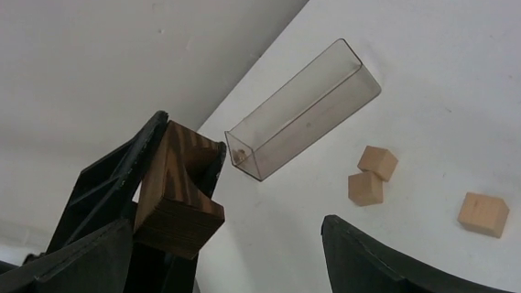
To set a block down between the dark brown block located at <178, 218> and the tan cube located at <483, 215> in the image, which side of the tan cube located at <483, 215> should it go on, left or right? left
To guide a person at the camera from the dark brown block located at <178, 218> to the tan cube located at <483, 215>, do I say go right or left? right
